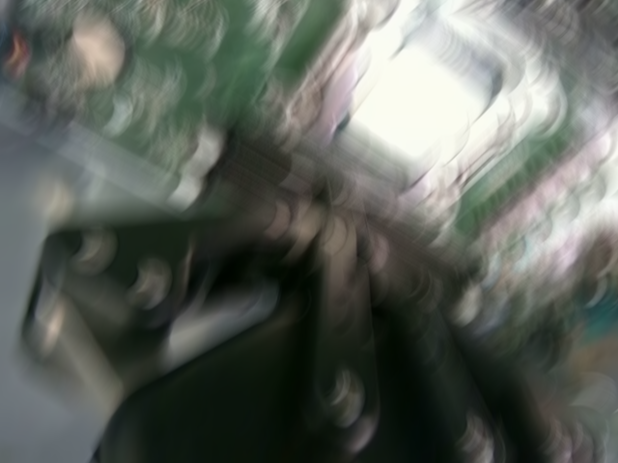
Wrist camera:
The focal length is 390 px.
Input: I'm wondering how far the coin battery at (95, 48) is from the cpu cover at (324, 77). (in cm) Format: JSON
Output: {"value_cm": 8.7}
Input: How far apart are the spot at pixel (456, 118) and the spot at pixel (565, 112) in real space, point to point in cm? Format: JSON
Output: {"value_cm": 4.4}
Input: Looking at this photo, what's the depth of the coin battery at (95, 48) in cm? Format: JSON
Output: {"value_cm": 14.4}
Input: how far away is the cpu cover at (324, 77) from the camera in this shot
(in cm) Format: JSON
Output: {"value_cm": 14.3}
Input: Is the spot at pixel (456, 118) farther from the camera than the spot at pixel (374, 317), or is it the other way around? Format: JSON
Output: {"value": "spot at pixel (456, 118)"}
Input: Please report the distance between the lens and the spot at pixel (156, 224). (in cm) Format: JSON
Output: {"value_cm": 8.4}
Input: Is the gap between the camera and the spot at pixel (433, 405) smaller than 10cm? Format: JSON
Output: {"value": true}
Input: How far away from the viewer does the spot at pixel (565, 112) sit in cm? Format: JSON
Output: {"value_cm": 14.9}
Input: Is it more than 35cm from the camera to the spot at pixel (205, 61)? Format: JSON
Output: {"value": false}
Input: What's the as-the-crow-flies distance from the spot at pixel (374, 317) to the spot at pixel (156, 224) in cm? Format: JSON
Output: {"value_cm": 6.0}
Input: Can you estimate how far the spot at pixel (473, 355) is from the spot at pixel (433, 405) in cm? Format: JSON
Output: {"value_cm": 3.5}
